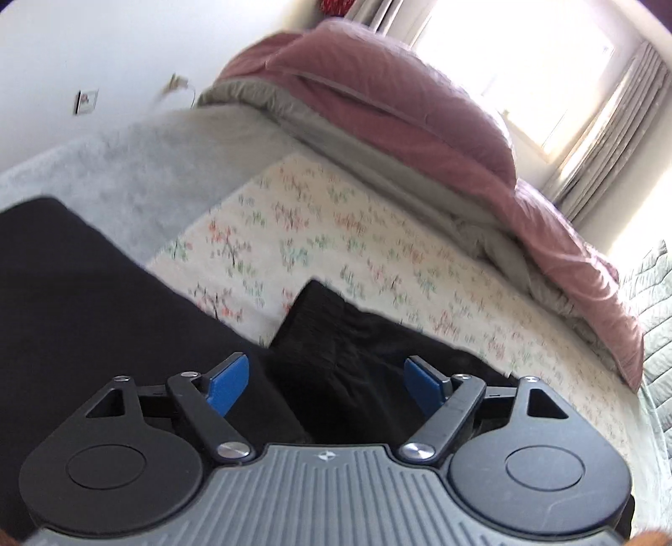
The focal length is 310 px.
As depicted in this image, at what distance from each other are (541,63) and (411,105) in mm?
2149

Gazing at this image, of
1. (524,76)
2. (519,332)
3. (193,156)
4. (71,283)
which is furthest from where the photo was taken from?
(524,76)

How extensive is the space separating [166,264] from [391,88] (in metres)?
0.584

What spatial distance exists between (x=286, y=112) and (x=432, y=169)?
13.91 inches

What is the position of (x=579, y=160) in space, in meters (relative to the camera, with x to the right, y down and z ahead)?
(1.863, -0.927, 1.595)

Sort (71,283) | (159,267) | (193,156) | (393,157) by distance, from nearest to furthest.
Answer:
(71,283)
(159,267)
(193,156)
(393,157)

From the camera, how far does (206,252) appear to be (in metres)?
0.304

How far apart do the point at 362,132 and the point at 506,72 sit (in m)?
2.090

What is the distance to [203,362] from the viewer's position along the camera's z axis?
0.182 meters

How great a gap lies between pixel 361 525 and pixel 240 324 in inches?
9.63

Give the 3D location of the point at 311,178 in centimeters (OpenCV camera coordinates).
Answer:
(-2.8, -18.4, 51.3)

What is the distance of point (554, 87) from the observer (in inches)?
60.91

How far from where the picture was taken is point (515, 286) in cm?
66.2

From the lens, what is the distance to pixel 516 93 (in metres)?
1.719

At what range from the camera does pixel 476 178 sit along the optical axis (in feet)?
1.958

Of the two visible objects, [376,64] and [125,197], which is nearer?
[125,197]

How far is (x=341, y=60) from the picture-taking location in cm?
54.9

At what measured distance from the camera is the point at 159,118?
0.405m

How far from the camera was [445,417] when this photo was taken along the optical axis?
0.239ft

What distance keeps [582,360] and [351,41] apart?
3.288 ft

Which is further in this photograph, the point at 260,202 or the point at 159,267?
the point at 260,202

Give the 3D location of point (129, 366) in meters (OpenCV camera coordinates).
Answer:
(-0.119, 0.048, 0.155)

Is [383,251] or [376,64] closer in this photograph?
[383,251]
